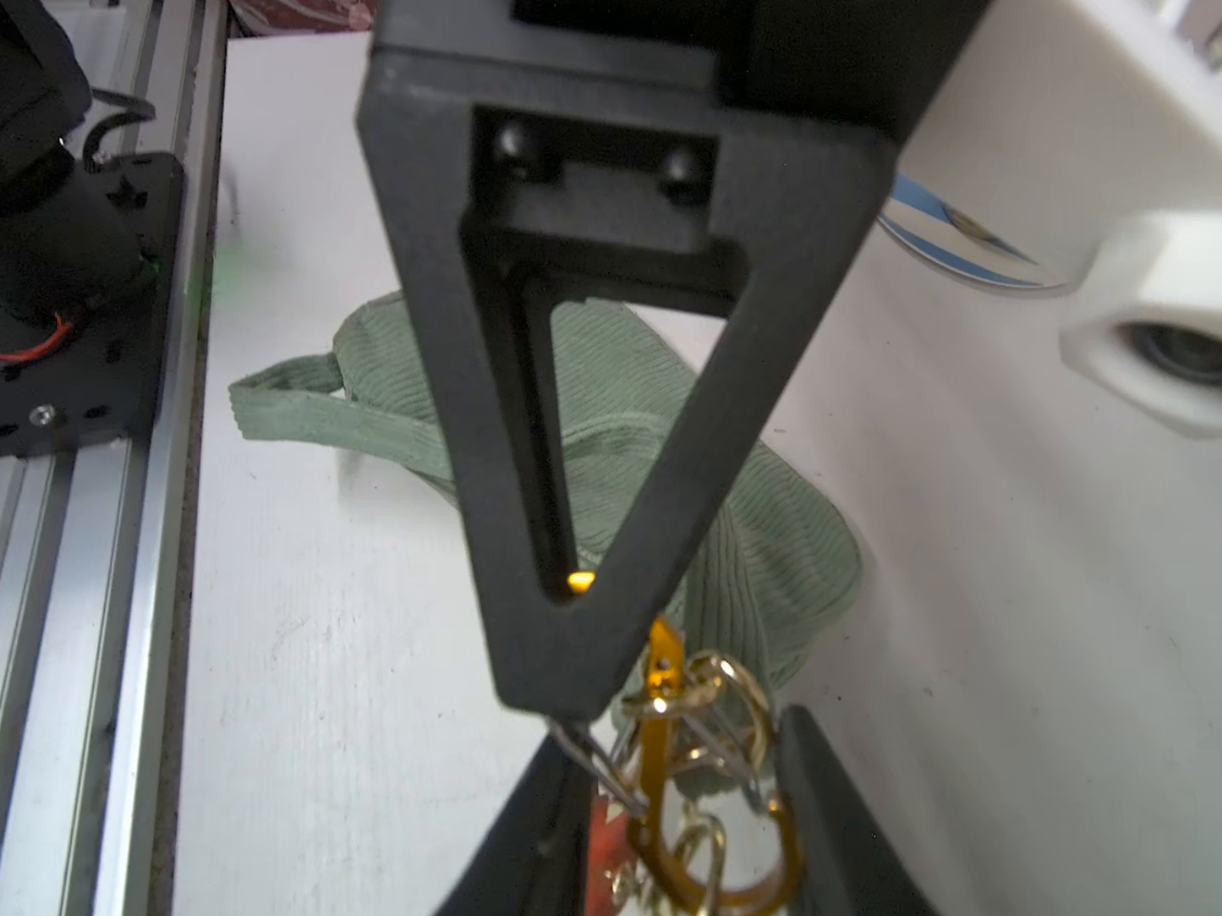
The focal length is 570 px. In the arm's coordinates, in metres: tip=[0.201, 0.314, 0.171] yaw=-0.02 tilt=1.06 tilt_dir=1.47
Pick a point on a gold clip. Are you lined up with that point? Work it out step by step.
Gold clip: pixel (652, 779)
Where the gripper would land if lowered straight down: (624, 782)
Offset right in the picture: about -0.007 m, ignoring height (the point only appears right of the landing spot because of the viewpoint)
Offset up in the picture: about -0.006 m
Picture right, in the arm's axes = (cos(yaw), sin(yaw)) = (cos(-0.02), sin(-0.02)) = (1.000, -0.020)
Picture up, in the arm's axes = (-sin(yaw), cos(yaw)) = (0.020, 1.000)
Move = offset right * picture right + offset up * picture up = -0.007 * (1.000, -0.020) + (-0.006) * (0.020, 1.000) = (-0.007, -0.006) m
New position = tip + move = (0.201, 0.314) + (-0.007, -0.006) = (0.194, 0.308) m
Length of the move = sqrt((-0.007)^2 + (-0.006)^2) = 0.009 m
Lined up (within 0.02 m)? 0.009 < 0.02, so yes
